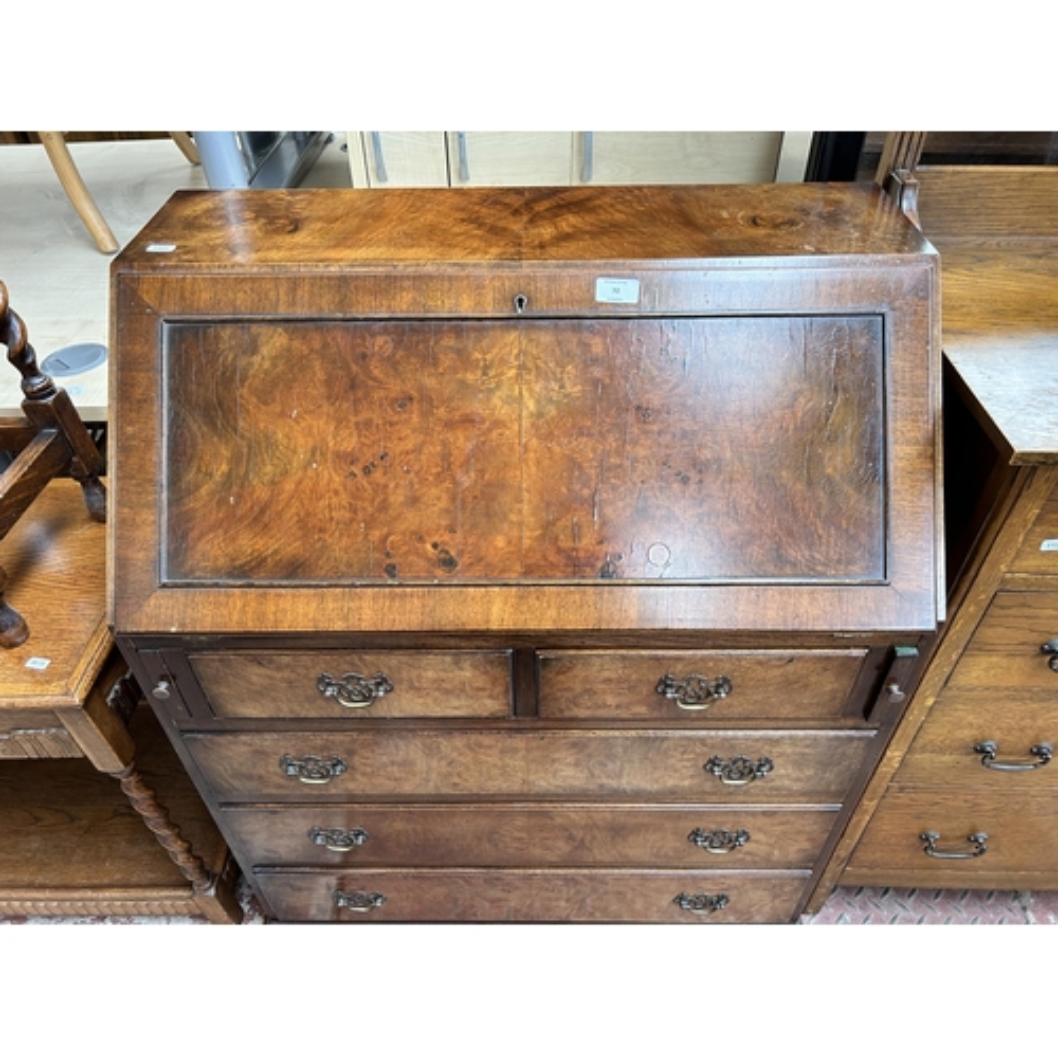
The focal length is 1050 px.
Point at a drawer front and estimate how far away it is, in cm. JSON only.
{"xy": [534, 764], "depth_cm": 109.3}
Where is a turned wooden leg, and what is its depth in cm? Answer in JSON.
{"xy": [163, 828], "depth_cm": 121.2}
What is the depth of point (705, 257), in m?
0.962
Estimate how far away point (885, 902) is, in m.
1.394
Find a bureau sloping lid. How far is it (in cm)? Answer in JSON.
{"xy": [525, 413], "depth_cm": 96.6}
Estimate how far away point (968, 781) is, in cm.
118.4
